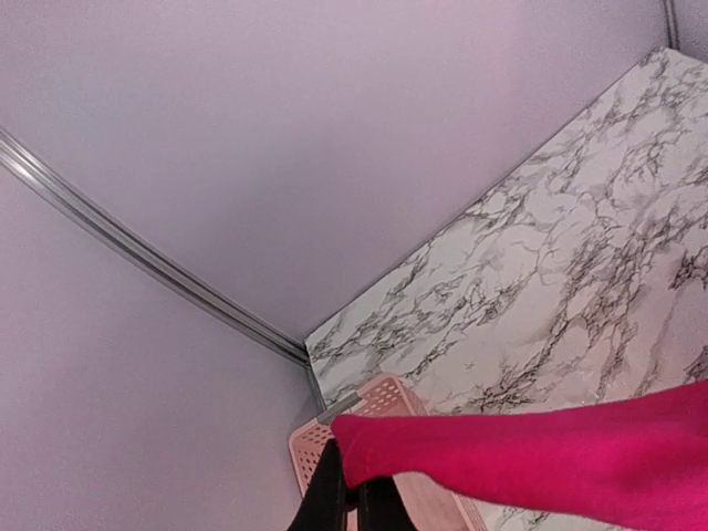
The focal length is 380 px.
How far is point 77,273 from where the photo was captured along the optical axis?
40.5 cm

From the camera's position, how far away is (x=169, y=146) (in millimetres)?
467

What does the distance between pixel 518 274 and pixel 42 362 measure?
653 mm

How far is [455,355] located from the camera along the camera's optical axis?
56.0 centimetres

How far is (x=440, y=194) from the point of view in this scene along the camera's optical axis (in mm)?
672

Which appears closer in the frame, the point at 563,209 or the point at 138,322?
the point at 138,322

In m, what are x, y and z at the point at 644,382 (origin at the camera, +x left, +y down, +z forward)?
(-0.380, 0.158, 0.369)

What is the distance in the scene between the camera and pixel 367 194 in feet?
2.043

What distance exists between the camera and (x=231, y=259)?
0.611 meters

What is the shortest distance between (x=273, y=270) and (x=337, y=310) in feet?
0.578

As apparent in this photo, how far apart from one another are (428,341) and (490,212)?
266 mm

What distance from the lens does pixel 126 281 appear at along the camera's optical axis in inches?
19.17

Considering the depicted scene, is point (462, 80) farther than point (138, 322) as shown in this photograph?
Yes

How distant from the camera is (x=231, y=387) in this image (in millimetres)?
544

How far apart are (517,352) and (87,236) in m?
0.652

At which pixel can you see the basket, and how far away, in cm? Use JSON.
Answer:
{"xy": [382, 402], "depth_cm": 53.2}

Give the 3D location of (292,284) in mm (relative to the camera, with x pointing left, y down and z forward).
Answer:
(107, 46, 686)

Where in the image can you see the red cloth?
[553, 454]

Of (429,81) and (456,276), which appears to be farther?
(456,276)
